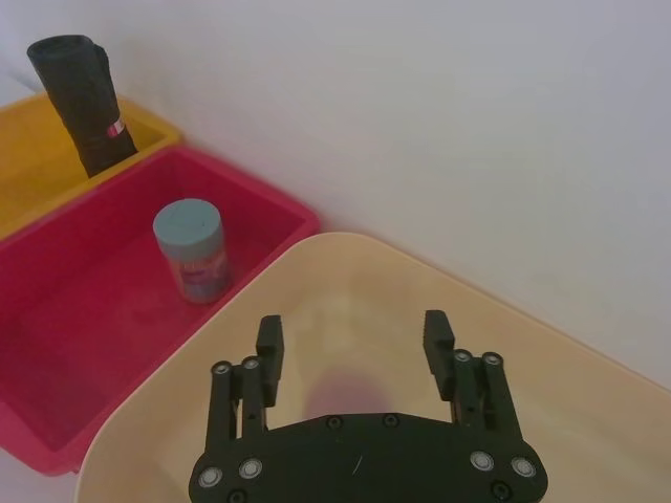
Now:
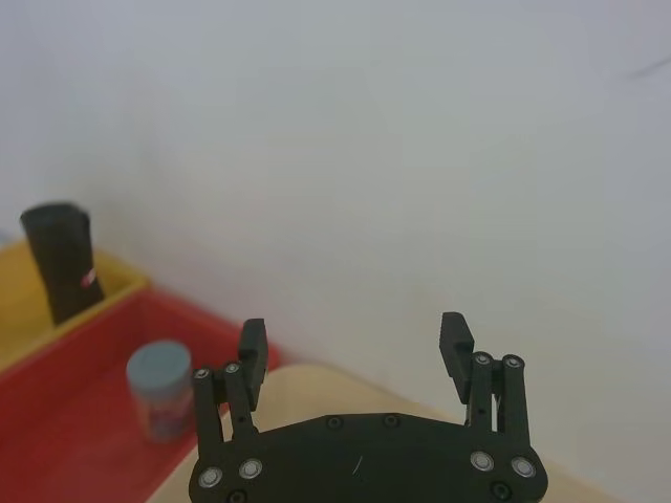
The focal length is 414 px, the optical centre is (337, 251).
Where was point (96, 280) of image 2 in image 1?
[127, 132]
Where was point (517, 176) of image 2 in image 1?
out of view
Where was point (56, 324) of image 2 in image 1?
[89, 176]
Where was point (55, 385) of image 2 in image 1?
[93, 237]
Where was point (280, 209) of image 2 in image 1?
[319, 37]
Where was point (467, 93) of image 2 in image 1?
out of view
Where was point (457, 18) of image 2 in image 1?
out of view
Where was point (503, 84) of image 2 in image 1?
out of view
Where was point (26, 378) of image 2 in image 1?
[62, 229]
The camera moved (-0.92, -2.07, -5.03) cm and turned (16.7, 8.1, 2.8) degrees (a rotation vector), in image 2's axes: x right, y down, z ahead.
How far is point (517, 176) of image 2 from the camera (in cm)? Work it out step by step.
Same point in image 1: out of view, so can't triangulate
Depth by eye ≈ 24.0 cm
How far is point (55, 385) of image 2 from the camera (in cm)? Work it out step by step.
Same point in image 1: (93, 237)
Lens distortion: small
Without the rotation = (93, 237) rotated by (-16.7, -8.1, -2.8) degrees = (-4, 381)
Parallax in x = -4 - 55 = -59 px
Pixels from centre = -4 - 337 = -341 px
Depth = (focal length * move right - pixels from centre * move ahead) / parallax = (414 * (-0.92) - (-341) * (-5.03)) / (-59) = (-380.88 - 1715.23) / (-59) = -2096.11 / (-59) = 35.5 cm
